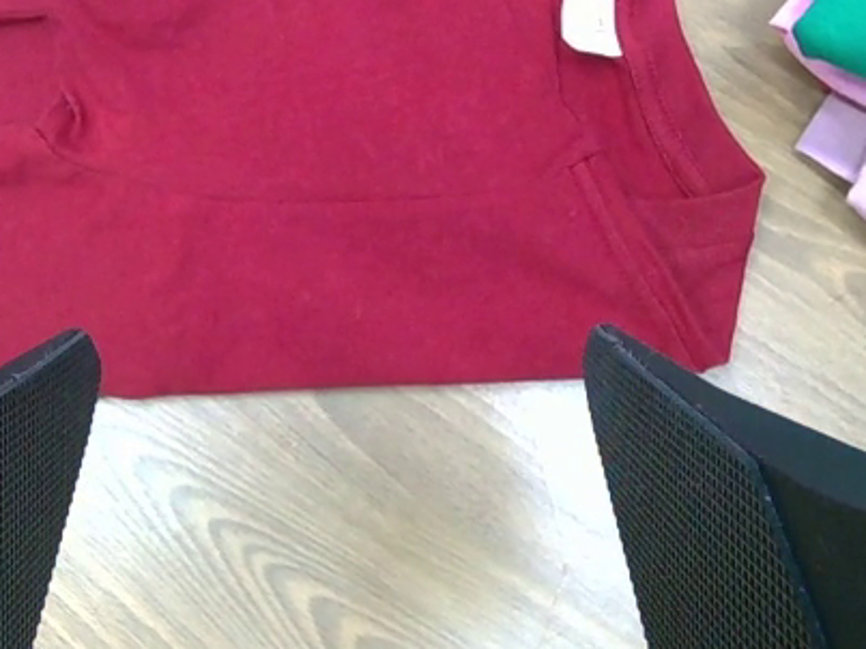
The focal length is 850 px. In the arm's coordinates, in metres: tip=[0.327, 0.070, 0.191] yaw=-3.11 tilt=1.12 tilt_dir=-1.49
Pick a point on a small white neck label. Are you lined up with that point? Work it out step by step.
Small white neck label: pixel (589, 11)
Spot straight below the gripper: (399, 402)
Offset right in the picture ≈ 0.080 m
Offset up in the picture ≈ 0.152 m
Picture right, in the arm's axes = (cos(yaw), sin(yaw)) = (cos(-3.11), sin(-3.11)) = (-1.000, -0.032)
Picture up, in the arm's axes = (-sin(yaw), cos(yaw)) = (0.032, -1.000)
Move = offset right · picture right + offset up · picture up = 0.080 · (-1.000, -0.032) + 0.152 · (0.032, -1.000) = (-0.075, -0.155) m
New position = tip + move = (0.327, 0.070) + (-0.075, -0.155) = (0.252, -0.085) m
Distance to move = √((-0.075)² + (-0.155)²) = 0.172 m
Lined up (within 0.02 m)? 0.172 ≥ 0.02, so no
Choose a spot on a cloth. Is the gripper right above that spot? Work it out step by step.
Cloth: pixel (194, 76)
Spot straight below the gripper: (399, 402)
Offset right in the picture ≈ -0.083 m
Offset up in the picture ≈ 0.134 m
Picture right, in the arm's axes = (cos(yaw), sin(yaw)) = (cos(-3.11), sin(-3.11)) = (-1.000, -0.032)
Picture up, in the arm's axes = (-sin(yaw), cos(yaw)) = (0.032, -1.000)
Move = offset right · picture right + offset up · picture up = -0.083 · (-1.000, -0.032) + 0.134 · (0.032, -1.000) = (0.087, -0.131) m
New position = tip + move = (0.327, 0.070) + (0.087, -0.131) = (0.414, -0.061) m
Distance to move = √(0.087² + (-0.131)²) = 0.157 m
Lined up (within 0.02 m)? 0.157 ≥ 0.02, so no
